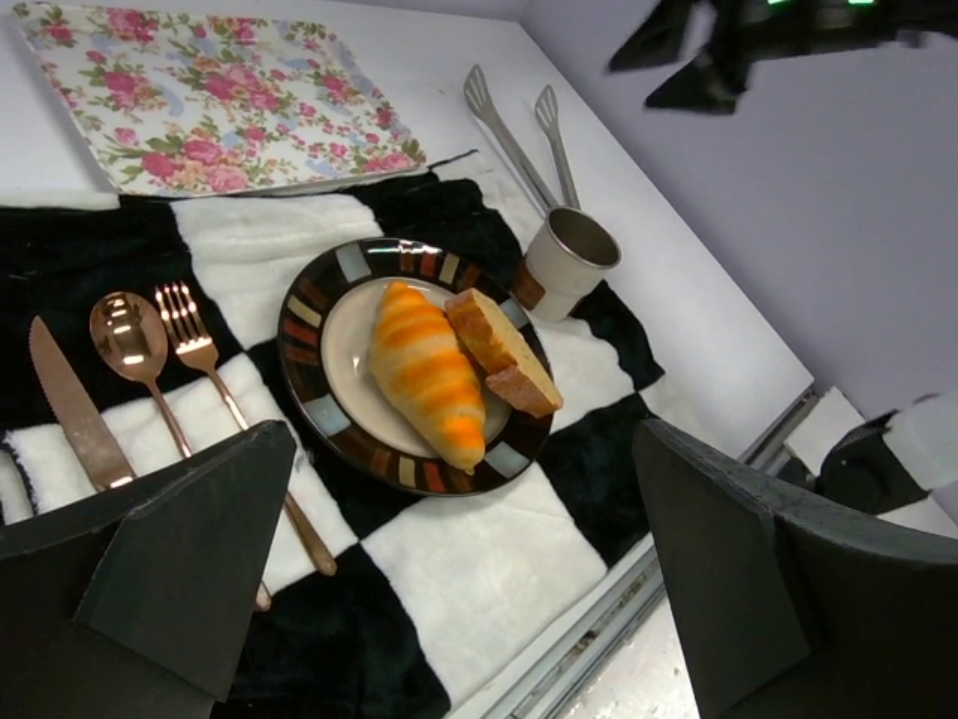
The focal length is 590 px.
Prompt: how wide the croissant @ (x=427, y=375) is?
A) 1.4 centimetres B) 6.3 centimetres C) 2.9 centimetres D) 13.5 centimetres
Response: B) 6.3 centimetres

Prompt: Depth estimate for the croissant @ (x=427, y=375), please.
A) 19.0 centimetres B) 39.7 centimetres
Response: B) 39.7 centimetres

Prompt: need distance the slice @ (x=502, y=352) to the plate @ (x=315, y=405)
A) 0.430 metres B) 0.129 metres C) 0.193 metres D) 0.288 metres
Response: B) 0.129 metres

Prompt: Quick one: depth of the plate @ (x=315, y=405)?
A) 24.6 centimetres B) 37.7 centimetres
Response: B) 37.7 centimetres

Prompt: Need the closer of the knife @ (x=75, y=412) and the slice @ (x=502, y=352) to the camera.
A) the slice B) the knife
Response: B) the knife

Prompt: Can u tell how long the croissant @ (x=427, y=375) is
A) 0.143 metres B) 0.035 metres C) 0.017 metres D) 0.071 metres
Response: A) 0.143 metres

